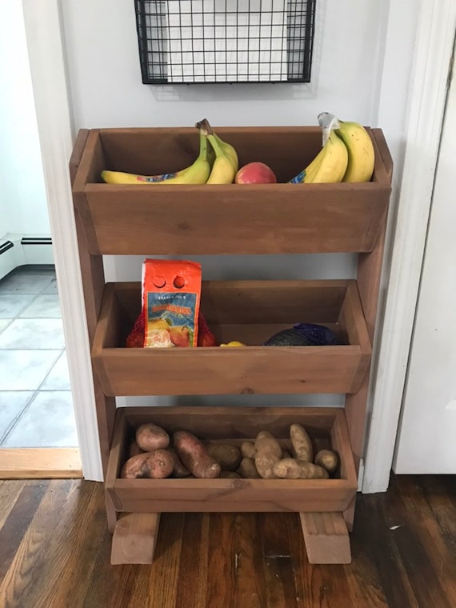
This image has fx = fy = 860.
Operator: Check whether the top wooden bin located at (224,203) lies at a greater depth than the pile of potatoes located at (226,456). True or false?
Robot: False
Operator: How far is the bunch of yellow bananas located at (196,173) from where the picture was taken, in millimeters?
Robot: The depth is 1737 mm.
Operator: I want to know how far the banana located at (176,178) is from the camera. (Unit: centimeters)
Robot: I'd say 174.3 cm.
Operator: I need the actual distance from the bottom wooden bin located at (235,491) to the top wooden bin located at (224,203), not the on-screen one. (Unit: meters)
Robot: I get 0.649 m.
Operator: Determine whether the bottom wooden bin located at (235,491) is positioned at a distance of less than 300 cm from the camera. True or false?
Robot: True
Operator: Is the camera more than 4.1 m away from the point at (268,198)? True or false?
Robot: False
